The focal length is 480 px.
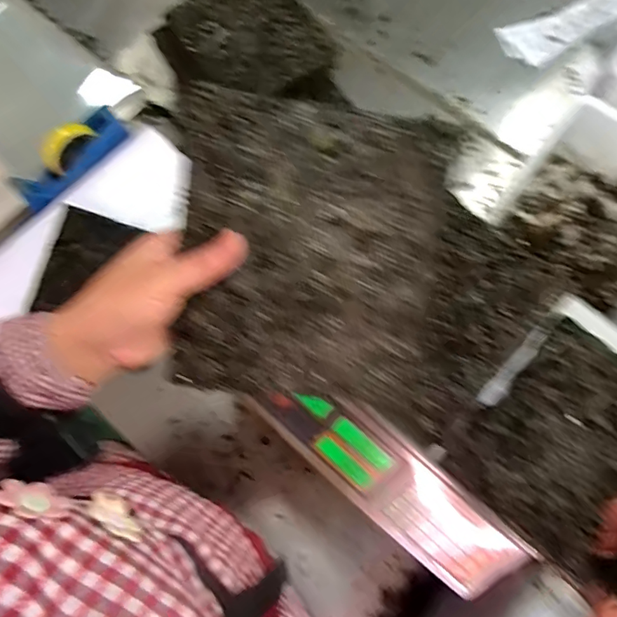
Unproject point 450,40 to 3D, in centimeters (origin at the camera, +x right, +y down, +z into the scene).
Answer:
(27.0, -51.3, 94.0)

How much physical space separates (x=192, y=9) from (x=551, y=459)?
75.2cm

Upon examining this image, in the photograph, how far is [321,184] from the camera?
323 millimetres

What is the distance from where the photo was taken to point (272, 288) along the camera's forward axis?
33.5 centimetres

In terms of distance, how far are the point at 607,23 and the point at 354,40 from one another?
0.465 m

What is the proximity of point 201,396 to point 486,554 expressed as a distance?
42.2 centimetres

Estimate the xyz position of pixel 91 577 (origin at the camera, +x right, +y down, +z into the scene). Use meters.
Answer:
(-0.118, 0.146, 0.258)

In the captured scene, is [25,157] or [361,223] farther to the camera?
[25,157]

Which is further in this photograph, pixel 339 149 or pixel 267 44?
pixel 267 44

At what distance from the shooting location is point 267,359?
0.347 m

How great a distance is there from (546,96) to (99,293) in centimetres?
90.2

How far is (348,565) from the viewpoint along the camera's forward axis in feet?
2.199

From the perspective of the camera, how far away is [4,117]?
112.9 cm

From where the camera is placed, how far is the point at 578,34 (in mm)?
907

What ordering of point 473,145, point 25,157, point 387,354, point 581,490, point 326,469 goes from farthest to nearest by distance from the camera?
point 25,157, point 473,145, point 326,469, point 581,490, point 387,354

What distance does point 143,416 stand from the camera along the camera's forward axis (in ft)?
2.316

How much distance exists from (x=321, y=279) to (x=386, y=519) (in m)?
0.318

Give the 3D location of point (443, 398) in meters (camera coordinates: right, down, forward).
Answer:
(0.120, 0.080, 0.434)

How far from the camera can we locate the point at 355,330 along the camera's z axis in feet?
1.159

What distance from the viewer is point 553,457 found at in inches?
17.87

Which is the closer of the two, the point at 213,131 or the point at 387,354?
the point at 213,131

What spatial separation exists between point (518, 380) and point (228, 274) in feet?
1.028

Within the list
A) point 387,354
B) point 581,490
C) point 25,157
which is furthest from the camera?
point 25,157
